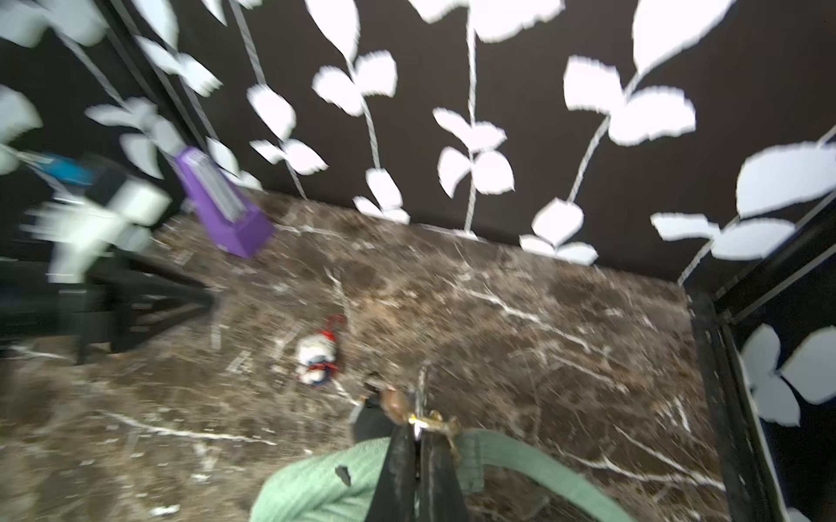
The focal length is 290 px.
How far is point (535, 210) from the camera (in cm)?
52.9
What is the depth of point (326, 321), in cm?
51.8
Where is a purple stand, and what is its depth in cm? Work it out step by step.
Location: (239, 227)
Edge pixels: (201, 219), (235, 186)
Span in the image = √((235 − 201)² + (219 − 186)²) = 47 px
Real span ≈ 9.4 cm
Depth = focal length × real span / span in the image = 290 × 9.4 / 47 = 58.0 cm
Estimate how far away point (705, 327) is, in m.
0.465
